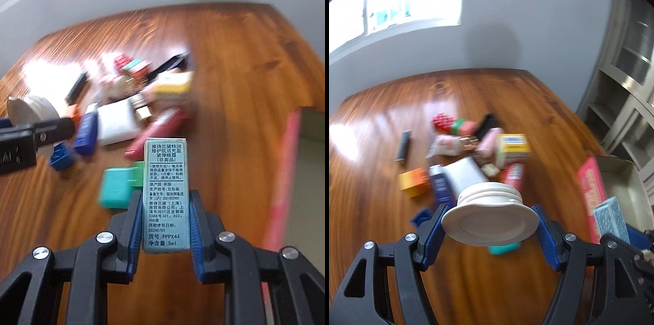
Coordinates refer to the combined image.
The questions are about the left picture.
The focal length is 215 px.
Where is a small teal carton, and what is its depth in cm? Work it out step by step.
Position in the image: (166, 193)
Edges: (142, 195), (189, 195)
Apparent span = 189 - 142 = 47 px
True span ~ 2.4 cm
Distance from the camera = focal length * true span / apparent span = 215 * 2.4 / 47 = 11.0 cm
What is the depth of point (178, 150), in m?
0.122
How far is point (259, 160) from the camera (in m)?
0.245
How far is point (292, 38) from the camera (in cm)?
41.4
